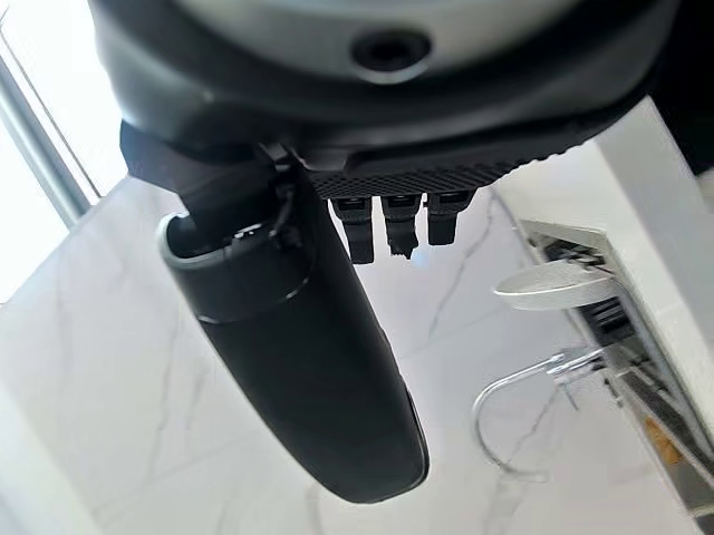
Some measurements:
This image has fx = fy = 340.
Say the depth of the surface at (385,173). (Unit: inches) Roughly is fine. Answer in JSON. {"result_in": 2}
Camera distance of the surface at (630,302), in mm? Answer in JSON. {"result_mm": 329}
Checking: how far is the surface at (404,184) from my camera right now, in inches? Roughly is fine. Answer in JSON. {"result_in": 3}
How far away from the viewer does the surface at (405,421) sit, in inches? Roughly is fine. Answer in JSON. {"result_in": 3}
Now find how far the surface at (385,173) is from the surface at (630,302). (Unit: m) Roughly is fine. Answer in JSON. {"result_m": 0.38}
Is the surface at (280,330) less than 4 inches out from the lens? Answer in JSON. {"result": true}
